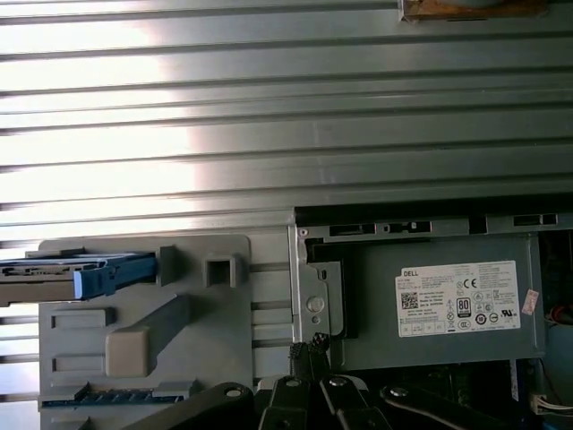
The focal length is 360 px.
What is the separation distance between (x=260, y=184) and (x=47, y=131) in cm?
23.3

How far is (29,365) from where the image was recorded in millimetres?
364

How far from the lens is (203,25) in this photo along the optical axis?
0.38 metres

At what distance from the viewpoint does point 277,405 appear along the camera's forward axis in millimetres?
97

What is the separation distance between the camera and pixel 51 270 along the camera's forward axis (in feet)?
0.72

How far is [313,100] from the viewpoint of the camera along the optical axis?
379mm

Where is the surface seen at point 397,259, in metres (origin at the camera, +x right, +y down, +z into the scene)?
(0.069, 0.025, 0.218)

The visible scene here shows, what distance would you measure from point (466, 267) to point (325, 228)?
0.304ft

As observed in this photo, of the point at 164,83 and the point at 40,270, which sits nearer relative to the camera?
the point at 40,270

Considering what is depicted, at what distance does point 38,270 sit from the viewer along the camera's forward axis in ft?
0.72

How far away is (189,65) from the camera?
1.237 ft

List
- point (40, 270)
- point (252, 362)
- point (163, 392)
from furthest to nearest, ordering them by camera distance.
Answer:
point (252, 362), point (163, 392), point (40, 270)

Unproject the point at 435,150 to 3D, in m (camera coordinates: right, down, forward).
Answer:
(0.161, -0.073, 0.380)

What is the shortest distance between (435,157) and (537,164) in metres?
0.11

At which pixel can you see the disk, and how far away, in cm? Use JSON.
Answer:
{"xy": [86, 274], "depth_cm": 21.1}

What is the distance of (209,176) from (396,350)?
0.25 metres

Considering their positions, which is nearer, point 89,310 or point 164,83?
point 89,310

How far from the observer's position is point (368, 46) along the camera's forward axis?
0.38 meters
